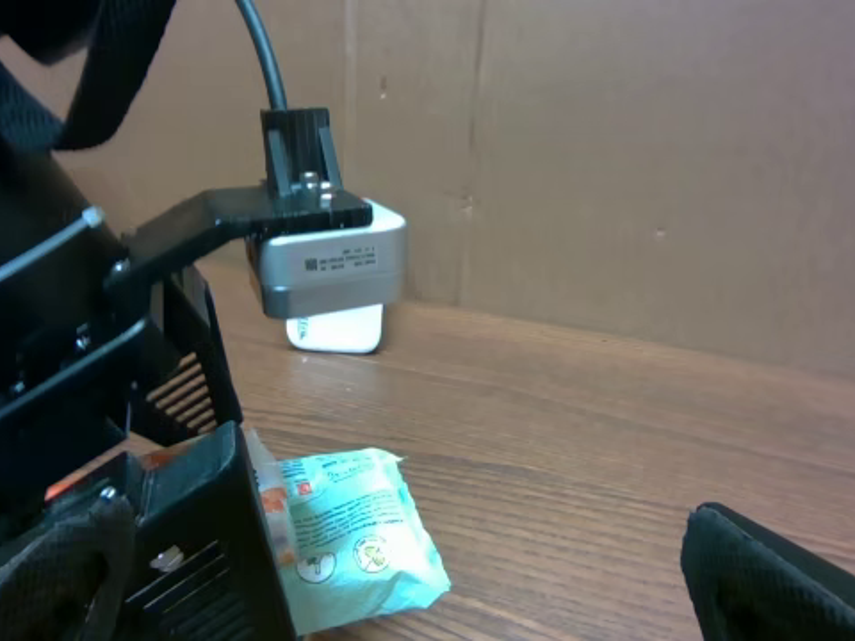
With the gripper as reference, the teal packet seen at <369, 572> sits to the left.
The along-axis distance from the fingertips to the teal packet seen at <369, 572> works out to 66 mm.
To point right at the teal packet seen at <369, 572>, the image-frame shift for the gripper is down.
